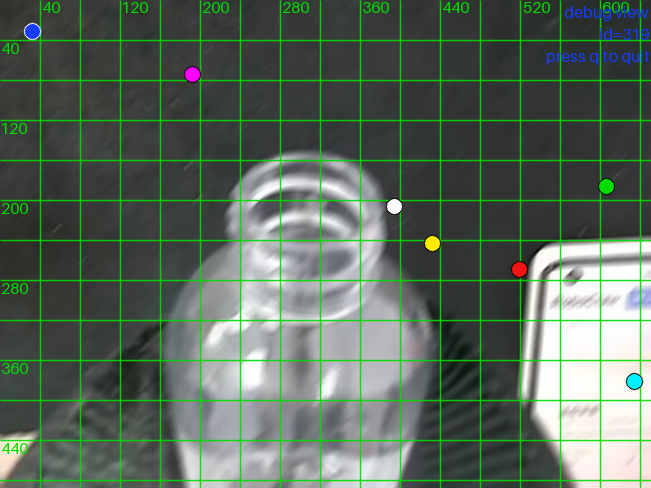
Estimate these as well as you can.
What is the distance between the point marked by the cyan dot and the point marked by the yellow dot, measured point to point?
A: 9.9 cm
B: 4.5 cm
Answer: A
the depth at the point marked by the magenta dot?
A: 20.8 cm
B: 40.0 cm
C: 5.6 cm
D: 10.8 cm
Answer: A
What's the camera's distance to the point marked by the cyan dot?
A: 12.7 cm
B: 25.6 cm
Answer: B
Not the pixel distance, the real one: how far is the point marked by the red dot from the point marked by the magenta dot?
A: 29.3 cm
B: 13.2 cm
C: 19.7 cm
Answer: B
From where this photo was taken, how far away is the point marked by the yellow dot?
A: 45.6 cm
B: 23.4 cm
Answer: B
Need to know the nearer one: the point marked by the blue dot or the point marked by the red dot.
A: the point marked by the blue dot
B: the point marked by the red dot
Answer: A
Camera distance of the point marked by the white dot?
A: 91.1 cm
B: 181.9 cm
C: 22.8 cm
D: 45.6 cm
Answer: C
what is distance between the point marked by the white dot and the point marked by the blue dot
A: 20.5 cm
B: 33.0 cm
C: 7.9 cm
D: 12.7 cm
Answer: D
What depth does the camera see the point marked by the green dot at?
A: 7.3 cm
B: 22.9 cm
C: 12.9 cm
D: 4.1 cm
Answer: B
